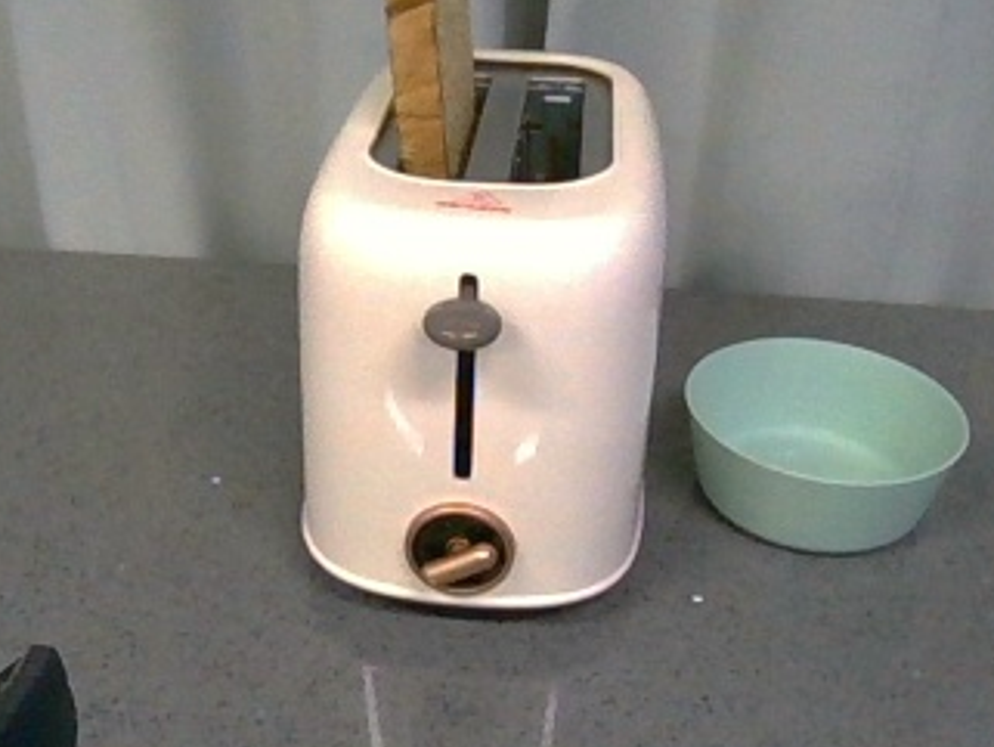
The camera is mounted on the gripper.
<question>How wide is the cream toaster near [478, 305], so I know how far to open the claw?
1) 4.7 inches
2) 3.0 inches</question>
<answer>1) 4.7 inches</answer>
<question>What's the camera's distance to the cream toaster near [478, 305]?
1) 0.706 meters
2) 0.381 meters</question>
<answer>2) 0.381 meters</answer>
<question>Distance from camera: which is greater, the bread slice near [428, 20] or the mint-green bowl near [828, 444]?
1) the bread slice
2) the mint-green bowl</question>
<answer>2) the mint-green bowl</answer>
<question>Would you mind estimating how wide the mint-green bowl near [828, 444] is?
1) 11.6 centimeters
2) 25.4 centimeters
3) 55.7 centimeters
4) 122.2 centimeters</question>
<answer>1) 11.6 centimeters</answer>
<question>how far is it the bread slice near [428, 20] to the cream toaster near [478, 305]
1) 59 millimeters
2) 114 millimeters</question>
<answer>2) 114 millimeters</answer>
